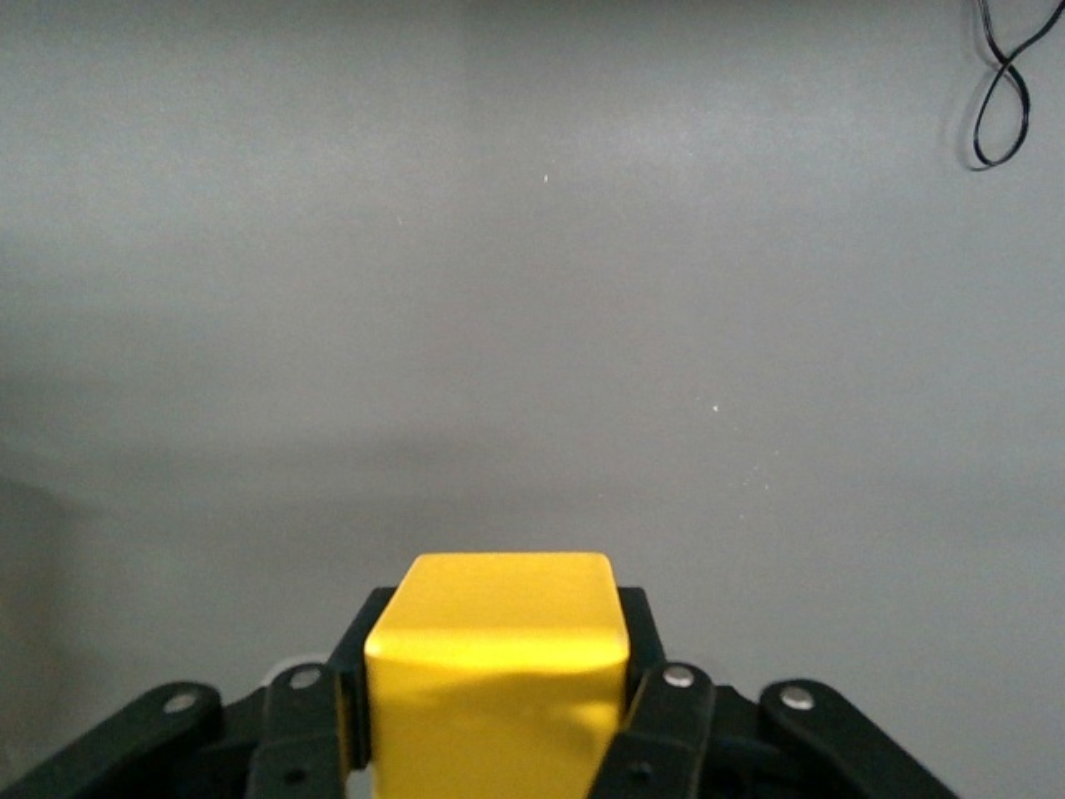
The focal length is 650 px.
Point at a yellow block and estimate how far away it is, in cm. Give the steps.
Pixel: (496, 653)
Edge pixels: (368, 675), (623, 675)
Size in pixels = 623 - 368 = 255 px
Actual size ~ 4.6 cm
Depth = focal length * actual size / size in pixels = 650 * 4.6 / 255 = 11.7 cm
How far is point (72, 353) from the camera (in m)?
0.552
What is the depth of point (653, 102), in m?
0.491
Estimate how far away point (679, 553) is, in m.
0.577
